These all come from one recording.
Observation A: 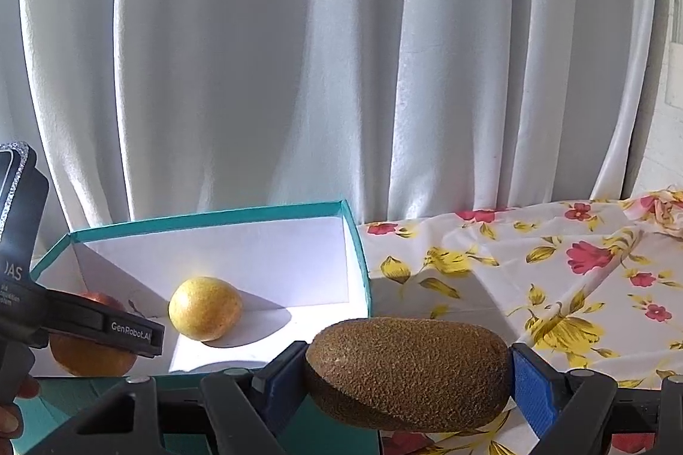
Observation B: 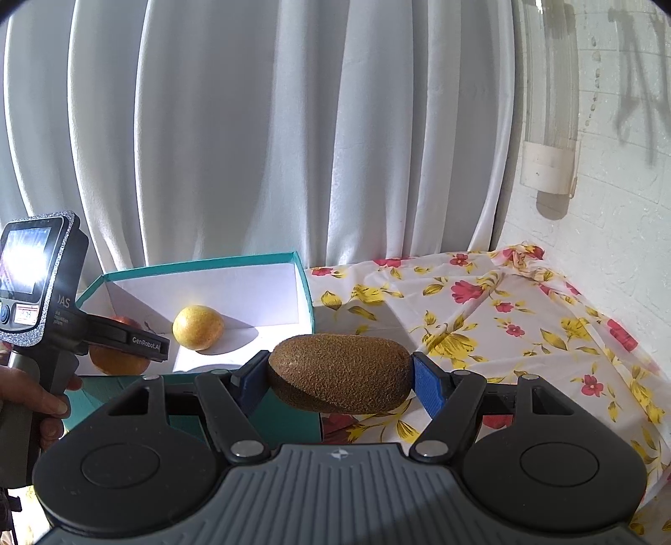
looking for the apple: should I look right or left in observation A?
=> Left.
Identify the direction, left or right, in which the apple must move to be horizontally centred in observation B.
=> Right.
